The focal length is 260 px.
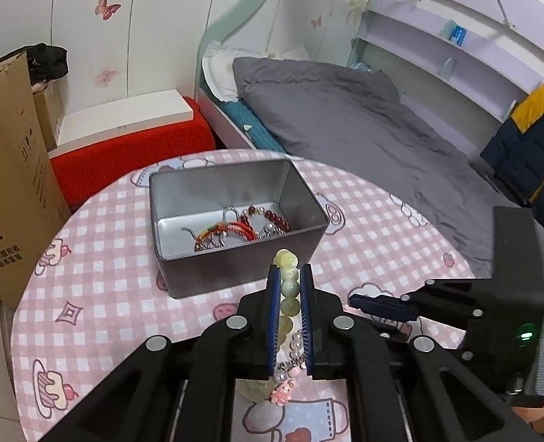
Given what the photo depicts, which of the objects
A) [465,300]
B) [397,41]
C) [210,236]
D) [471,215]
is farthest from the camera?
[397,41]

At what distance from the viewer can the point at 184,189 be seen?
242 mm

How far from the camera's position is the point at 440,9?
93.1 cm

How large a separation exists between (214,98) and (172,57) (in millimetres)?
342

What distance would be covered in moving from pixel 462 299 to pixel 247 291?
0.184 meters

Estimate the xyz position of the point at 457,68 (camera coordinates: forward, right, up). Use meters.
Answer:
(1.021, 1.054, 0.867)

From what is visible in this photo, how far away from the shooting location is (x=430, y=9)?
3.217 feet

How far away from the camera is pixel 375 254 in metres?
0.288

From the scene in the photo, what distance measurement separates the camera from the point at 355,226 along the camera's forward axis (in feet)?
1.022

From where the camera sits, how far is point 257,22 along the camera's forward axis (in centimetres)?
110.0

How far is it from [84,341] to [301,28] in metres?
1.687

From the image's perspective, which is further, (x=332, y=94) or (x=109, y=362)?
(x=332, y=94)

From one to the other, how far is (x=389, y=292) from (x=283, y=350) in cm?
13.3

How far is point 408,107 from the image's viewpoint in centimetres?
143.4

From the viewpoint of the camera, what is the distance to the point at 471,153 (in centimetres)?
113.9

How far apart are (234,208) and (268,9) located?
1357mm

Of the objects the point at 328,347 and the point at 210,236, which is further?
the point at 210,236

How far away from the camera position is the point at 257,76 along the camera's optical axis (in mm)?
1040

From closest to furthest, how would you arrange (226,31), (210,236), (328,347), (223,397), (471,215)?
(223,397)
(328,347)
(210,236)
(471,215)
(226,31)

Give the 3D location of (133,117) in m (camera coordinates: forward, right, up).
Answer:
(0.937, -0.598, 0.429)

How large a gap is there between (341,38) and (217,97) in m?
1.062

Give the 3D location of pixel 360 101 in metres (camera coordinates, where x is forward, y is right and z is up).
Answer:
(1.145, 0.434, 0.593)
